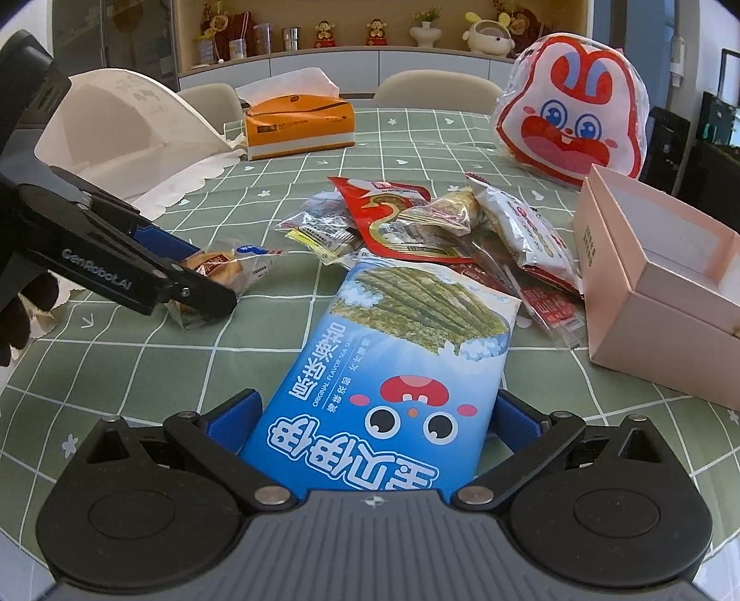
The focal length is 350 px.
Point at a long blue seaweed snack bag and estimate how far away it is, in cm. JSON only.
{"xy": [393, 361], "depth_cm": 14.4}
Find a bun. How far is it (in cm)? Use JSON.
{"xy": [222, 268], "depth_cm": 19.5}
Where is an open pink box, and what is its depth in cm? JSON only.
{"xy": [648, 296], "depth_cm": 13.0}
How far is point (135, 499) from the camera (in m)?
0.044
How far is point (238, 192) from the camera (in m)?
0.346
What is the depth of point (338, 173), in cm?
37.8
